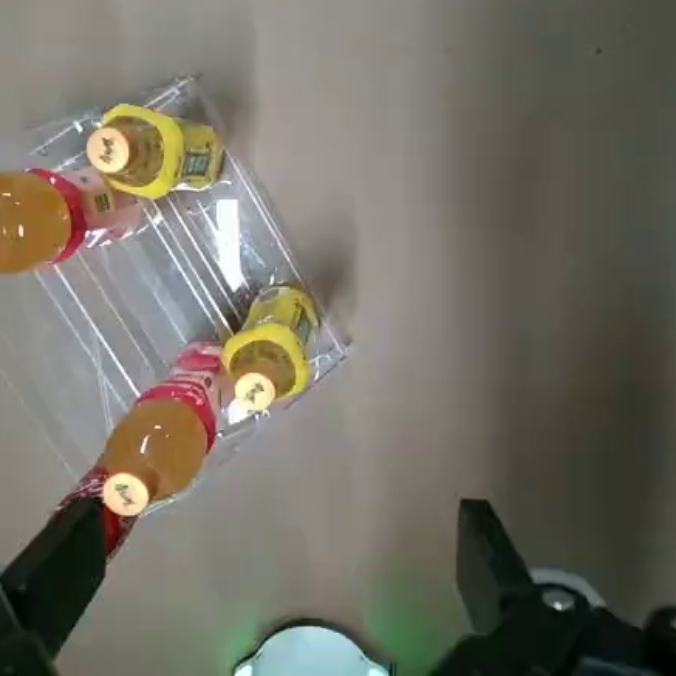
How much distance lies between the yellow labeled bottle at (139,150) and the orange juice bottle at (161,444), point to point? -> 19.4 centimeters
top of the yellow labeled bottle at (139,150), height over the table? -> 21.9 centimeters
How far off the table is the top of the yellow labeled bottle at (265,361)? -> 21.8 centimeters
